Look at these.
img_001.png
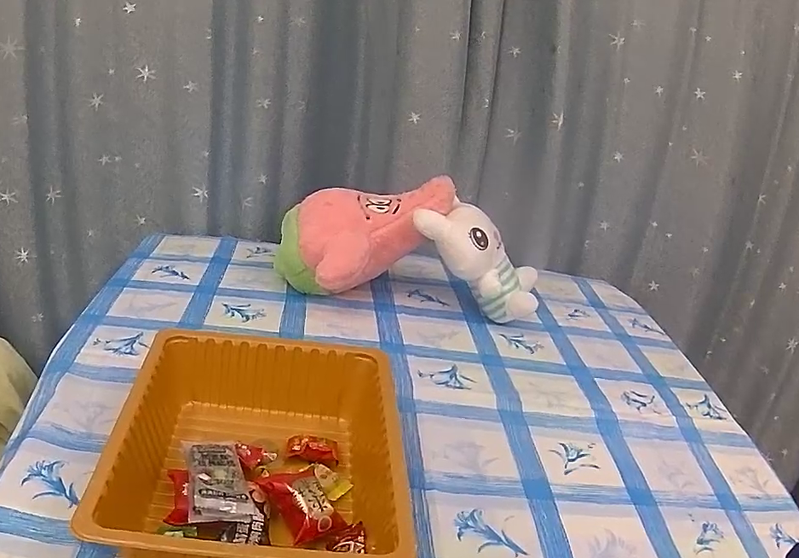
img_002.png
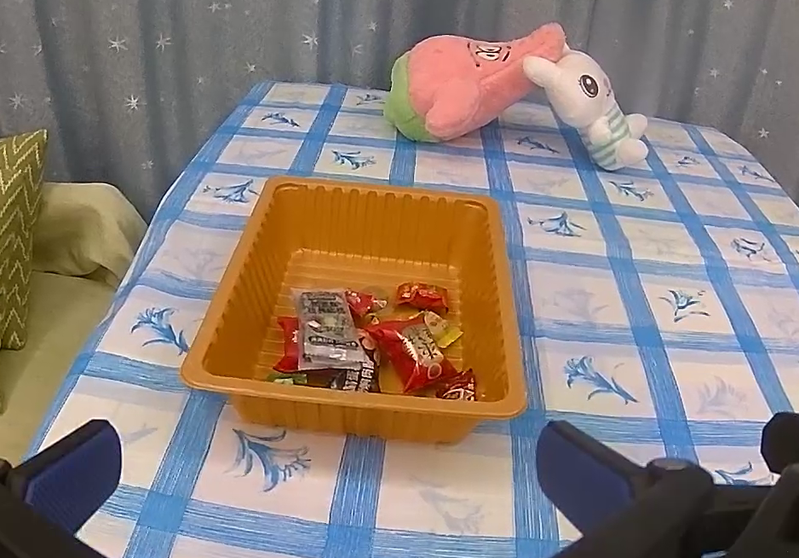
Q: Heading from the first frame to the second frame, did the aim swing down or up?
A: Down.
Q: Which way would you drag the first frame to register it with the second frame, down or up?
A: Up.
